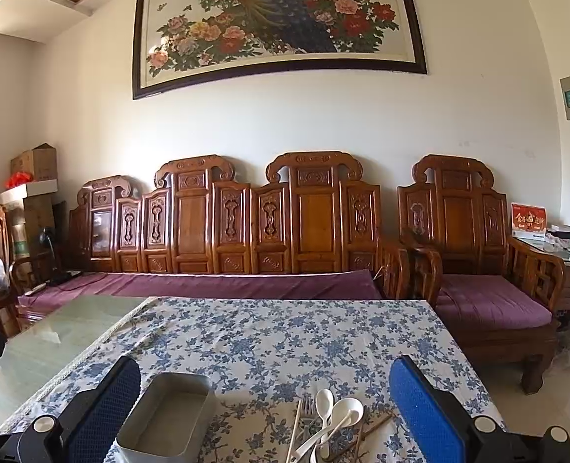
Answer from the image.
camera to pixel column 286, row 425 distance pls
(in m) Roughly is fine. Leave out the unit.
0.4
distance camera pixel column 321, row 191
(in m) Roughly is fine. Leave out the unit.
1.6
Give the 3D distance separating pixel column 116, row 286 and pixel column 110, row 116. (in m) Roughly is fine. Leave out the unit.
1.2
